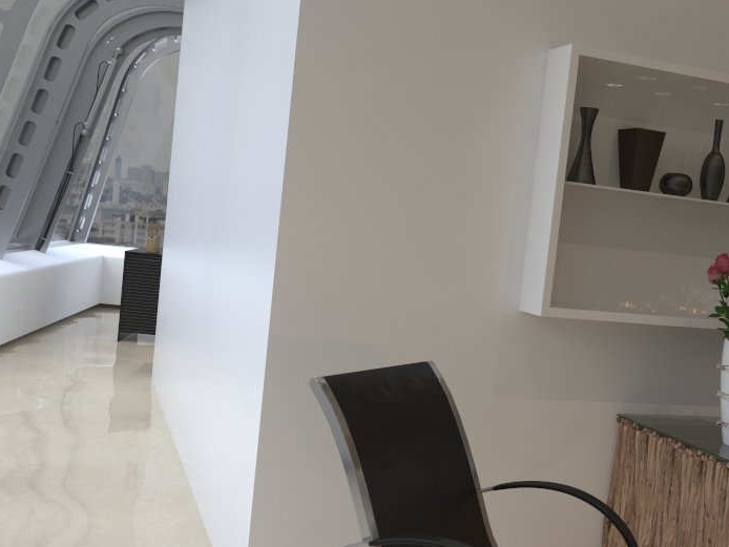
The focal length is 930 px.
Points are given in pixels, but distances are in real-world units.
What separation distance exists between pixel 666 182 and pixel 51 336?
6.93 meters

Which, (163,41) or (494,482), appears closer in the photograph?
(494,482)

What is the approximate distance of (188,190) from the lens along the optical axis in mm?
5737

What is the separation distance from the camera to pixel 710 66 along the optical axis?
3.44 meters

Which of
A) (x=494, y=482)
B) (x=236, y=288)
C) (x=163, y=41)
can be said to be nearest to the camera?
(x=494, y=482)

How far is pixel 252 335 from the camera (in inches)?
131

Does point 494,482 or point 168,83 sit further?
point 168,83

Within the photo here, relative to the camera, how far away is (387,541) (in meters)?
2.23

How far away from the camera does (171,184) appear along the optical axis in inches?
270

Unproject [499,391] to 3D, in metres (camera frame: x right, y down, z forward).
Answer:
(0.48, 0.42, 3.31)

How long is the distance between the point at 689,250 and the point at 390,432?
4.66 ft

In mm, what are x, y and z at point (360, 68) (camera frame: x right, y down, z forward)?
(-10, -669, 3069)

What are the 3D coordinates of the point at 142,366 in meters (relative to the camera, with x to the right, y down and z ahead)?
(-1.80, 0.76, 7.71)

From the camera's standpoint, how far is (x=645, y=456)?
3248 millimetres

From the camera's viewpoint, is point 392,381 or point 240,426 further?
point 240,426

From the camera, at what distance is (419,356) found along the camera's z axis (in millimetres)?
3211

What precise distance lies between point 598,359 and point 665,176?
713 mm

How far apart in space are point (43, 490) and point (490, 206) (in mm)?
2507

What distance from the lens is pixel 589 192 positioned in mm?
3155

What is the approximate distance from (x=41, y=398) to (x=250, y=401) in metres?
3.44

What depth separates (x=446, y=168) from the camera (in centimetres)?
318

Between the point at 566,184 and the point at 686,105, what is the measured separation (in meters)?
0.55

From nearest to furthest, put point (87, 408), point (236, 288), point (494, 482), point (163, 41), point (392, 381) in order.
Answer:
1. point (392, 381)
2. point (494, 482)
3. point (236, 288)
4. point (87, 408)
5. point (163, 41)
